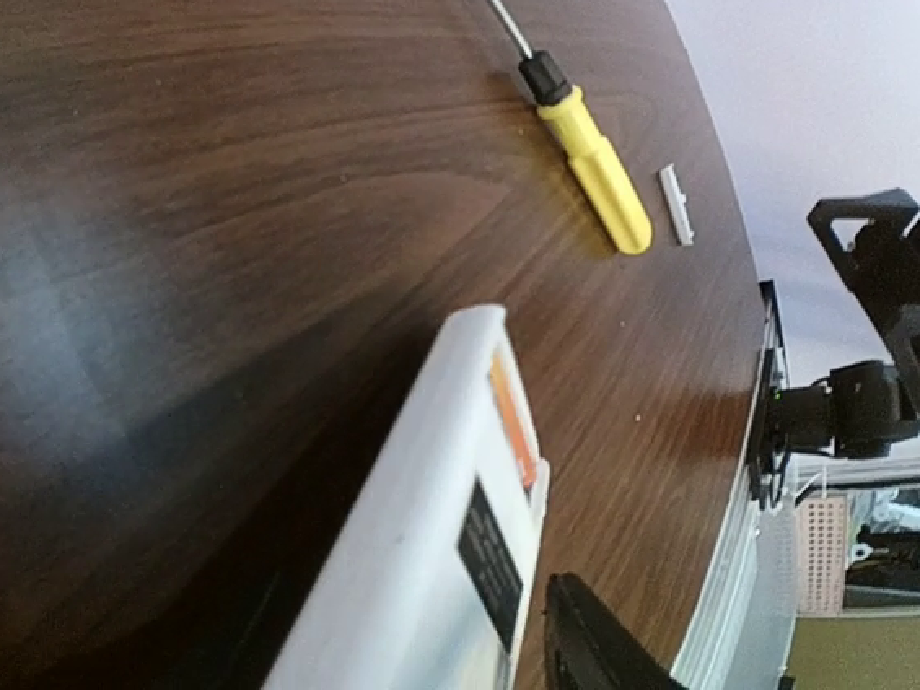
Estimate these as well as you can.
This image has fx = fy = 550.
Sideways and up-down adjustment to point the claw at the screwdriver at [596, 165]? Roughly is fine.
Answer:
right 0.07 meters, up 0.06 meters
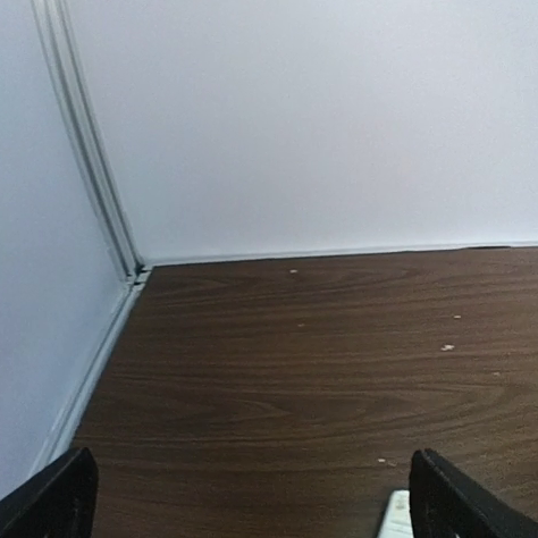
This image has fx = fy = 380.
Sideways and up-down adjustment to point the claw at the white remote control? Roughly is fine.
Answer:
right 0.10 meters, down 0.14 meters
